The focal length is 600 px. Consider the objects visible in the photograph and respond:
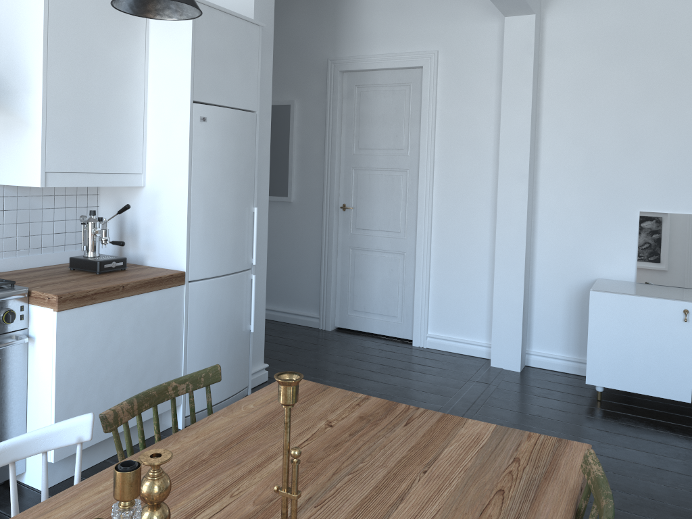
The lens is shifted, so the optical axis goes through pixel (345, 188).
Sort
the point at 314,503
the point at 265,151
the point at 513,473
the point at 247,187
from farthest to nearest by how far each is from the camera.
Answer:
the point at 265,151
the point at 247,187
the point at 513,473
the point at 314,503

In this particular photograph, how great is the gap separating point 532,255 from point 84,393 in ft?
10.7

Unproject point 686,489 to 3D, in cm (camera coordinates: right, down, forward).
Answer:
(161, 143, 282)

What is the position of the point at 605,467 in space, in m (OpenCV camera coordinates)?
(1.32, 1.41, 3.02)

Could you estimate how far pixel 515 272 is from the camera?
175 inches

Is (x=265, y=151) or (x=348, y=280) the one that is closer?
(x=265, y=151)

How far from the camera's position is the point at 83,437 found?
1436 mm

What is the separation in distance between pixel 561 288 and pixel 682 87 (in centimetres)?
165

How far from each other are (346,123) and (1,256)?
121 inches

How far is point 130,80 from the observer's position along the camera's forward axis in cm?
326

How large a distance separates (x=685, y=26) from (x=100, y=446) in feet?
14.5

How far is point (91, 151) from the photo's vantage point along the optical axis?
3.06 meters

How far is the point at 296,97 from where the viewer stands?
220 inches

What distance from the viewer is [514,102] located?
14.6 feet

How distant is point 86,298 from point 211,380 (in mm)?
1128

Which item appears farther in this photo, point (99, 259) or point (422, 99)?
point (422, 99)

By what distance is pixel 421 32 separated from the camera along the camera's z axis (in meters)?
4.99

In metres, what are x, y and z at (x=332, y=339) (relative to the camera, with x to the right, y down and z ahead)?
(-0.11, 1.30, 5.14)

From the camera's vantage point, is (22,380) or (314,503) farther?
(22,380)

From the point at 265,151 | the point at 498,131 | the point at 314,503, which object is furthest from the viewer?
the point at 498,131

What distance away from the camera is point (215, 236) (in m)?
3.43

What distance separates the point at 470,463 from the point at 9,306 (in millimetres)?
2066

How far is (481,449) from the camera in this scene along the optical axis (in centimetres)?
162
